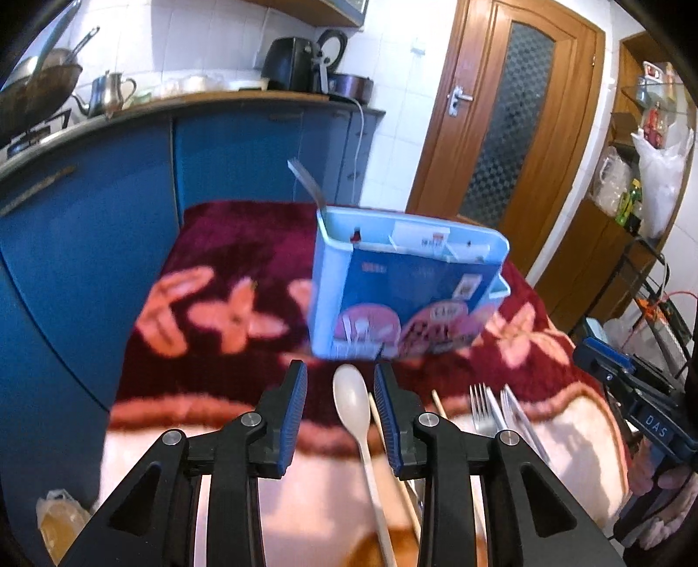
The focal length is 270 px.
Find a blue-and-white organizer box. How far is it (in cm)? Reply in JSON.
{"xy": [420, 286], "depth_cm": 18.3}
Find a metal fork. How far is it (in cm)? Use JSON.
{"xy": [483, 420], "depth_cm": 20.2}
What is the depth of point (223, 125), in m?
0.459
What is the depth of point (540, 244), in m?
1.236
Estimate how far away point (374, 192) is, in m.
1.541
